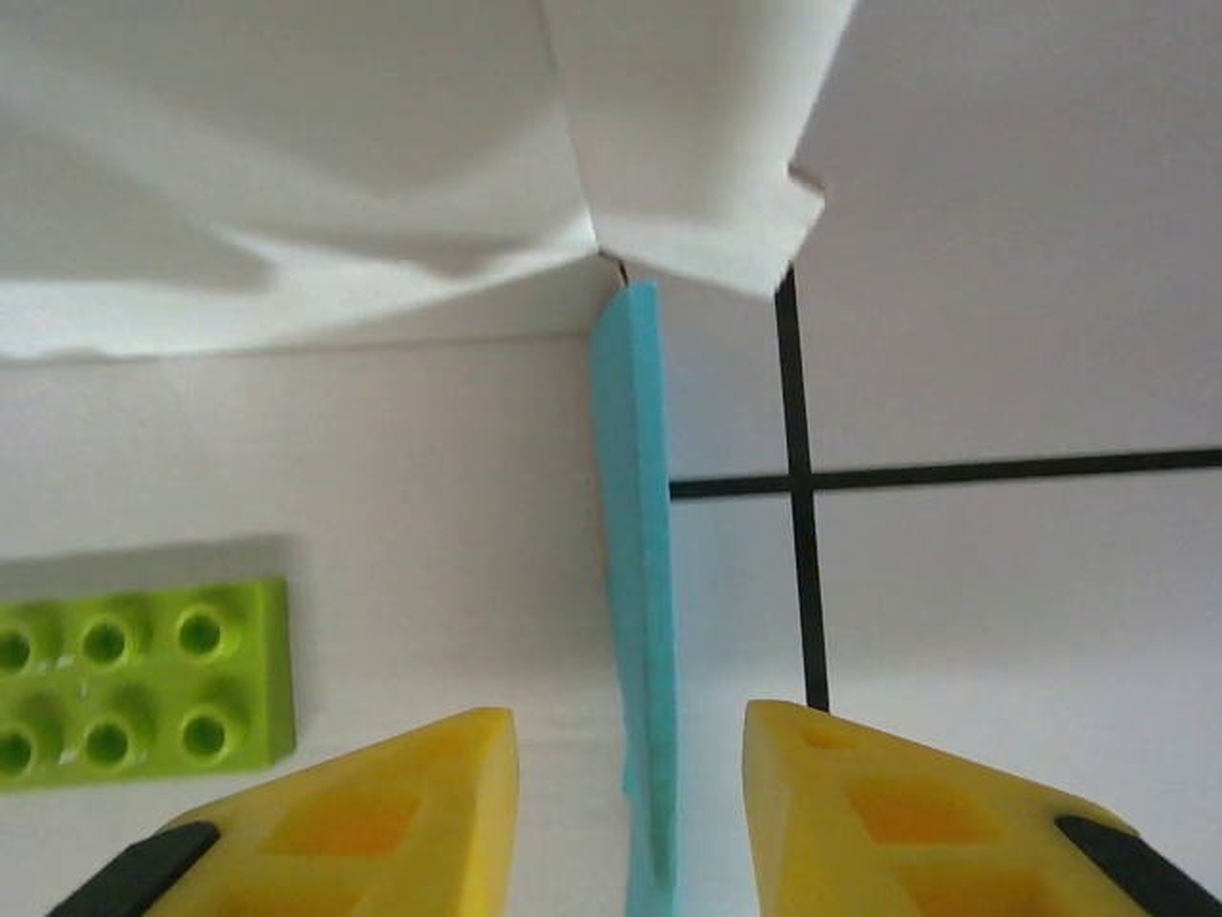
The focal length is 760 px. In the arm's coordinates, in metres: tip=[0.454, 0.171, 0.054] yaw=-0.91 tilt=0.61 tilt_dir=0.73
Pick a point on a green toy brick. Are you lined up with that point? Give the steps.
Green toy brick: at (134, 686)
Spot straight below the gripper: (636, 699)
Error right in the picture ≈ -0.085 m
Error up in the picture ≈ 0.004 m
Picture right, in the arm's axes = (cos(yaw), sin(yaw)) = (cos(-0.91), sin(-0.91)) = (0.614, -0.790)
Picture up, in the arm's axes = (-sin(yaw), cos(yaw)) = (0.790, 0.614)
Move = error right · picture right + error up · picture up = -0.085 · (0.614, -0.790) + 0.004 · (0.790, 0.614) = (-0.049, 0.070) m
New position = tip + move = (0.454, 0.171) + (-0.049, 0.070) = (0.405, 0.241) m
Length of the move = √((-0.049)² + 0.070²) = 0.085 m
Lined up (within 0.02 m)? 0.085 ≥ 0.02, so no
